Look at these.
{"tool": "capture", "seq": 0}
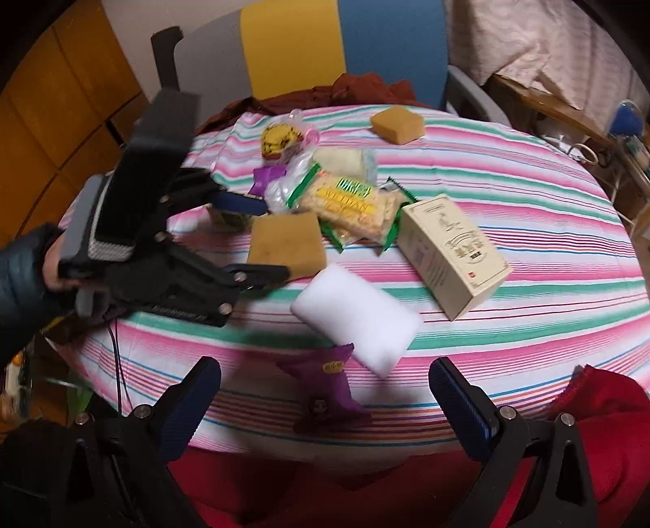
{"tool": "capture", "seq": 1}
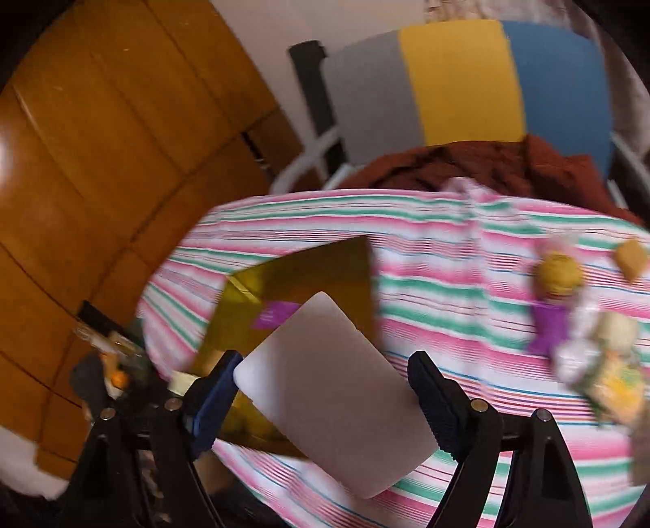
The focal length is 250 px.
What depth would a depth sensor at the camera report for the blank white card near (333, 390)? The scene depth at the blank white card near (333, 390) is 3.9 inches.
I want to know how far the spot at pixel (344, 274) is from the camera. The depth of the spot at pixel (344, 274) is 14.8 inches.
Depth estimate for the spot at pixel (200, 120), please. The spot at pixel (200, 120) lies at roughly 34.7 inches from the camera.
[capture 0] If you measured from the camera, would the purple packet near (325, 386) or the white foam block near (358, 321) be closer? Of the purple packet near (325, 386) and the white foam block near (358, 321), the camera is closer to the purple packet.
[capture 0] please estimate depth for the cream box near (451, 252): The camera is separated from the cream box near (451, 252) by 6.7 inches.
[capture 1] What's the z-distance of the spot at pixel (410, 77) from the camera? The distance from the camera to the spot at pixel (410, 77) comes out to 23.5 inches.
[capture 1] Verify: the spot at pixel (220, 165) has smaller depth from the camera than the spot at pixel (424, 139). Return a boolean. false
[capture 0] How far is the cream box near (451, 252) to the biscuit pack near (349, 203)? Taking depth into account, the cream box near (451, 252) and the biscuit pack near (349, 203) are 4.0 inches apart.
